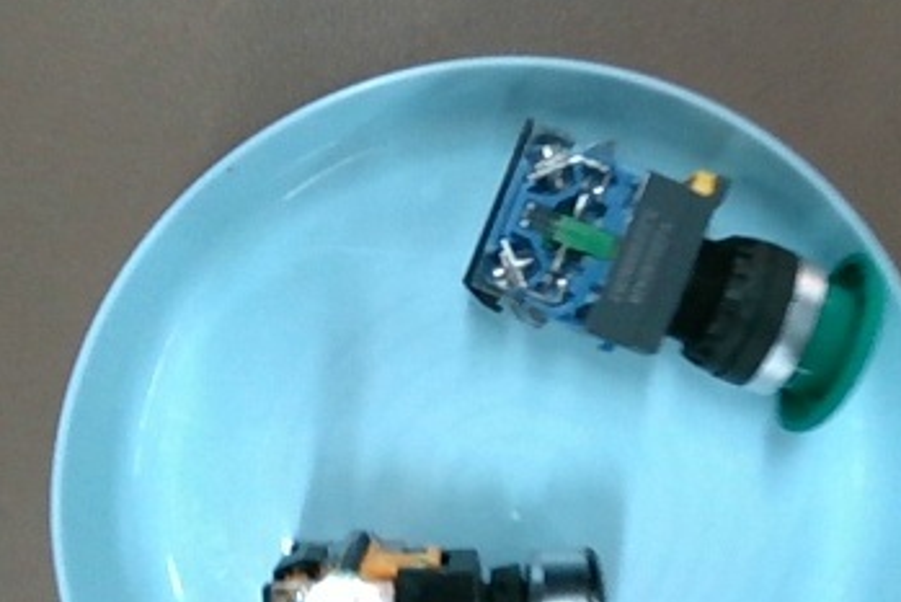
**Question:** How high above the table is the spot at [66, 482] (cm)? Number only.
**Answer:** 1.9

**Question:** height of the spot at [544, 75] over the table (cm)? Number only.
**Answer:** 1.9

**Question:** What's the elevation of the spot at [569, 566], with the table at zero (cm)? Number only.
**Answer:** 2.1

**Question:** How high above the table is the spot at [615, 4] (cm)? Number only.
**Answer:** 0.0

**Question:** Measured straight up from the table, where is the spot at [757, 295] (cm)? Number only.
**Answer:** 3.0

